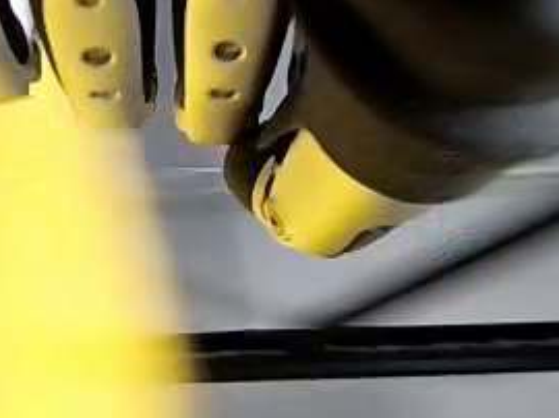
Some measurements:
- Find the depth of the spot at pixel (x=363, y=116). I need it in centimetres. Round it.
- 8 cm, roughly.
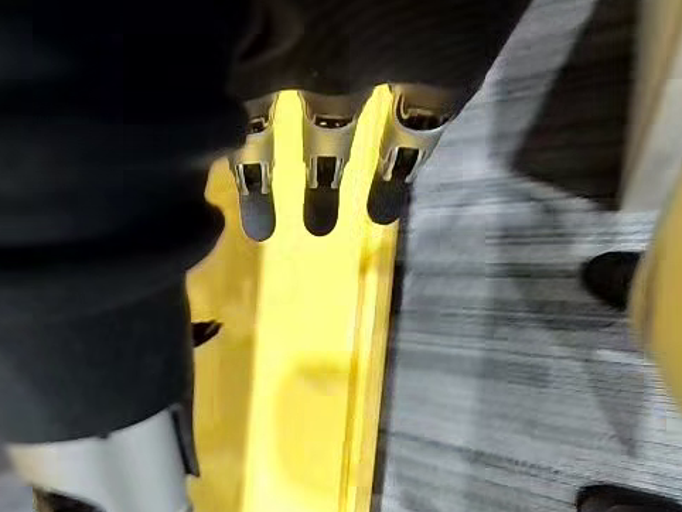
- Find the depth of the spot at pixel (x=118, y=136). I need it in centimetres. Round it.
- 5 cm, roughly.
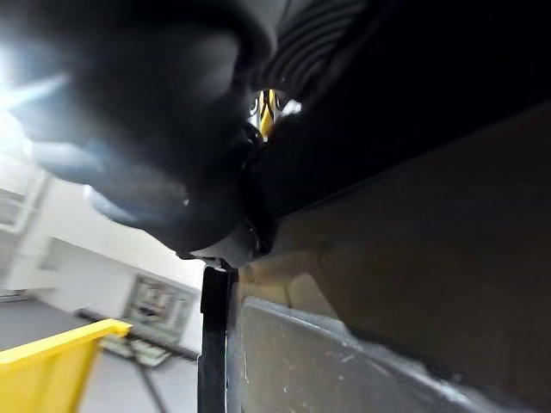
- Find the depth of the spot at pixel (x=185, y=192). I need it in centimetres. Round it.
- 6 cm, roughly.
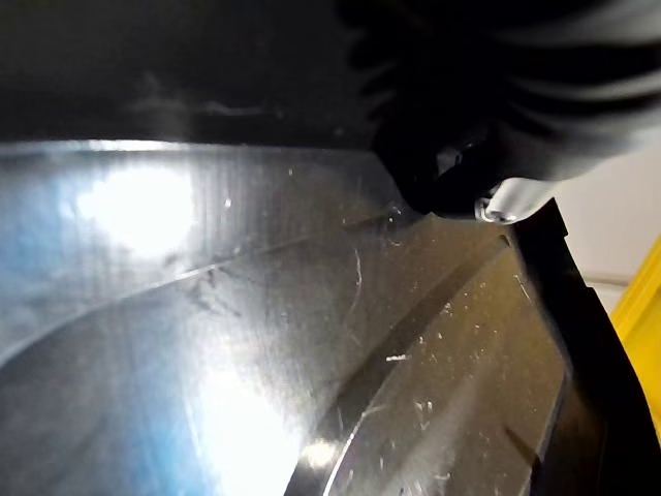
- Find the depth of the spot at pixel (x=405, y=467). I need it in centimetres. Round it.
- 7 cm, roughly.
